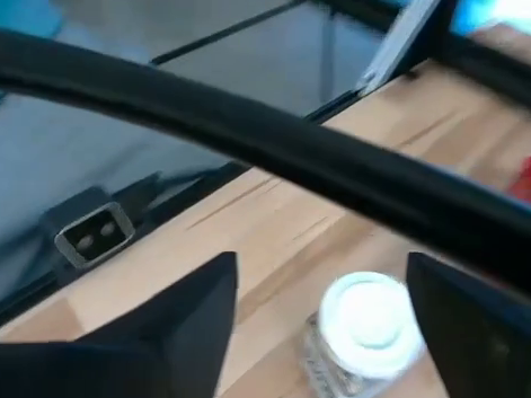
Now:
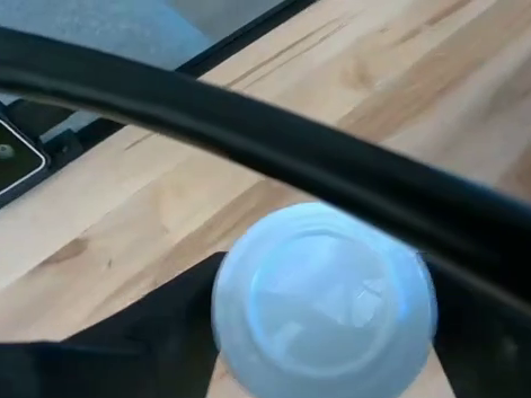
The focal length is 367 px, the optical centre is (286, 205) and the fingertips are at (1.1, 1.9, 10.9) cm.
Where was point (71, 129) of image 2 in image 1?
[149, 210]
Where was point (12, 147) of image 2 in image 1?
[115, 225]
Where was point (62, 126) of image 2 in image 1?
[147, 208]
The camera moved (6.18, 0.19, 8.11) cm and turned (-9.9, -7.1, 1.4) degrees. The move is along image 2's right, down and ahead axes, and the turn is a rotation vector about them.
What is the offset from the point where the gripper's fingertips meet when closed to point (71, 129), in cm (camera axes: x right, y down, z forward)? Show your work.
Same point in image 1: (149, 210)
Lens distortion: small
With the camera's turn undone = (149, 210) rotated by (9.9, 7.1, -1.4) degrees = (197, 150)
Parallax in x = 197 − 71 = 126 px
Pixels from centre = 197 − 286 = -89 px
Depth = (focal length × move right − pixels from centre × move ahead) ÷ parallax = (367 × 6.18 − (-89) × 8.11) ÷ 126 = (2268.06 − (-721.79)) ÷ 126 = 2989.85 ÷ 126 = 23.7 cm
Right of the camera = (x − centre x) × depth ÷ focal length = (71 − 286) × 23.7 ÷ 367 = -13.9 cm
Down from the camera = (y − centre y) × depth ÷ focal length = (129 − 205) × 23.7 ÷ 367 = -4.9 cm
Offset = (right, down, depth) − fingertips = (-13.9, -4.9, 23.7) − (1.1, 1.9, 10.9) = (-15.0, -6.8, 12.8) cm
Would the fingertips close on that exact spot? no
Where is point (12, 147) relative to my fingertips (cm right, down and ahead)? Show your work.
Same point in image 1: (115, 225)
Lens distortion: small
With the camera's turn undone = (115, 225) rotated by (9.9, 7.1, -1.4) degrees = (167, 165)
Parallax in x = 167 − 12 = 155 px
Pixels from centre = 167 − 286 = -119 px
Depth = (focal length × move right − pixels from centre × move ahead) ÷ parallax = (367 × 6.18 − (-119) × 8.11) ÷ 155 = (2268.06 − (-965.09)) ÷ 155 = 3233.15 ÷ 155 = 20.9 cm
Right of the camera ≈ -15.8 cm
Down from the camera ≈ -3.4 cm
Offset = (right, down, depth) − fingertips = (-15.8, -3.4, 20.9) − (1.1, 1.9, 10.9) = (-16.9, -5.3, 10.0) cm
Would the fingertips close on that exact spot? no
